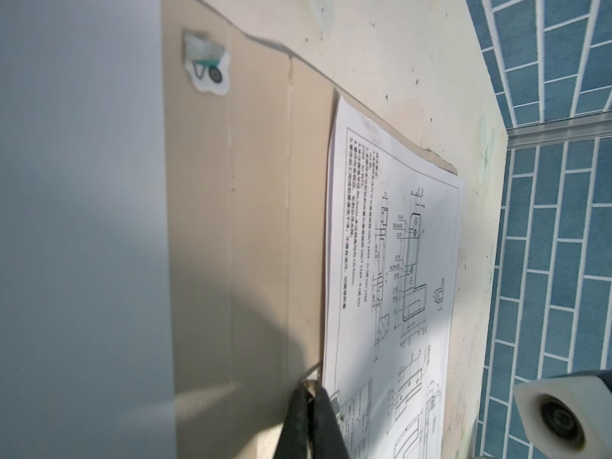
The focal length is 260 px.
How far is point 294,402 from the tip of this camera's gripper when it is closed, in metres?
0.011

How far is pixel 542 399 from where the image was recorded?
0.352 ft

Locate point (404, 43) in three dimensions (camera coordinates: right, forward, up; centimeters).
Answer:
(5.8, 15.7, 10.1)

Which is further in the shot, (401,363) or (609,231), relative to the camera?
(609,231)

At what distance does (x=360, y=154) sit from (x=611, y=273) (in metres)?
0.646

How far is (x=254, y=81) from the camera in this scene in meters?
0.080

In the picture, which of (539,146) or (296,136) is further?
(539,146)

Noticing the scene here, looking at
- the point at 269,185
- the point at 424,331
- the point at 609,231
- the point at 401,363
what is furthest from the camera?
the point at 609,231

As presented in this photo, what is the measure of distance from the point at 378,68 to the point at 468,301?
337 mm

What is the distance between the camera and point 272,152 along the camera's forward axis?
8.4 centimetres

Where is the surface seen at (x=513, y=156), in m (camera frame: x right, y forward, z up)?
(0.463, 0.577, 0.150)

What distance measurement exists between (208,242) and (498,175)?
0.553m

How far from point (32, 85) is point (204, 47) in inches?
1.42

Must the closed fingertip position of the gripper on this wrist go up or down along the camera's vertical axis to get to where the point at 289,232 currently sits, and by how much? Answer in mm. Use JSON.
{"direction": "up", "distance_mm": 56}

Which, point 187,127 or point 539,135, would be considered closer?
point 187,127

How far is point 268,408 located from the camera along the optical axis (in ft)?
0.284

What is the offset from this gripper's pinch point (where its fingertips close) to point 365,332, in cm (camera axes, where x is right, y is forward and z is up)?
(3.1, 4.1, 0.7)

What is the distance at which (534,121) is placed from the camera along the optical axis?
0.521 m

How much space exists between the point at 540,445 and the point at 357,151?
13.9cm

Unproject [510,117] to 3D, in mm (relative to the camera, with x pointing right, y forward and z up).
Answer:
(400, 513, 203)

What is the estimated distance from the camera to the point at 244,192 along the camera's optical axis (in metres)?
0.077

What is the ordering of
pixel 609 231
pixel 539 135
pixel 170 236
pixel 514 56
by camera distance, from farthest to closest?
pixel 539 135 → pixel 609 231 → pixel 514 56 → pixel 170 236

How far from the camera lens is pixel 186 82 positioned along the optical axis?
65 mm

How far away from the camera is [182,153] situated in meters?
0.064

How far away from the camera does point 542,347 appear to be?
50.8 centimetres

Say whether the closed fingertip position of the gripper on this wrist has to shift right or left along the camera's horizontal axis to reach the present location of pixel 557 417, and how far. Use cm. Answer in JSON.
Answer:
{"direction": "right", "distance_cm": 10.4}
